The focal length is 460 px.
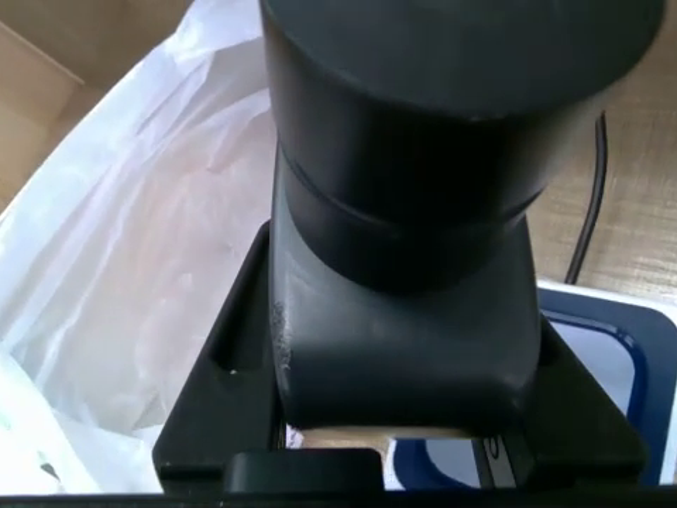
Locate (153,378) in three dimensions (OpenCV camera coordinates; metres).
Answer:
(-0.141, 0.094, 0.346)

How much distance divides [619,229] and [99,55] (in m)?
0.570

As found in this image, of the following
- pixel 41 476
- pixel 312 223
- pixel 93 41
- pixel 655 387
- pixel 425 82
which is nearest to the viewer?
pixel 425 82

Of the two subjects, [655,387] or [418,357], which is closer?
[418,357]

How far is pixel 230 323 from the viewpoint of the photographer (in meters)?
0.091

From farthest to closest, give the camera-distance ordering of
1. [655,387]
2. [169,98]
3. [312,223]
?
[169,98] > [655,387] > [312,223]

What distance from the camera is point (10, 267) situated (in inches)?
11.30

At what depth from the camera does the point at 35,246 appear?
29.6cm

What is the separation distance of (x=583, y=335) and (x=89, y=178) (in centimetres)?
30.5

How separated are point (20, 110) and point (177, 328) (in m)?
0.437

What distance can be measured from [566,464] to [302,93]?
66mm

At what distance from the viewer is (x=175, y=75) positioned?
319 millimetres

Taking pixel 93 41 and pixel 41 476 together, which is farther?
pixel 93 41

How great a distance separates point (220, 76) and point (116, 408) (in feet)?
0.840

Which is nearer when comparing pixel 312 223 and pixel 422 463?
pixel 312 223

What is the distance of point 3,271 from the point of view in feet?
0.931

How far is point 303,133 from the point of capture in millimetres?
49

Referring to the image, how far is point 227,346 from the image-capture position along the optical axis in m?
0.089

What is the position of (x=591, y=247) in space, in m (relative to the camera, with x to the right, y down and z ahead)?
(0.129, -0.003, 0.240)

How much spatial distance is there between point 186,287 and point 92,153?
0.118 metres

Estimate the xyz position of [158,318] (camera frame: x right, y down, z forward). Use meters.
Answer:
(-0.139, 0.049, 0.352)

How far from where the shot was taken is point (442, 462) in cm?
19.2

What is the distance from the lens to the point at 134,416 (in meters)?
0.337
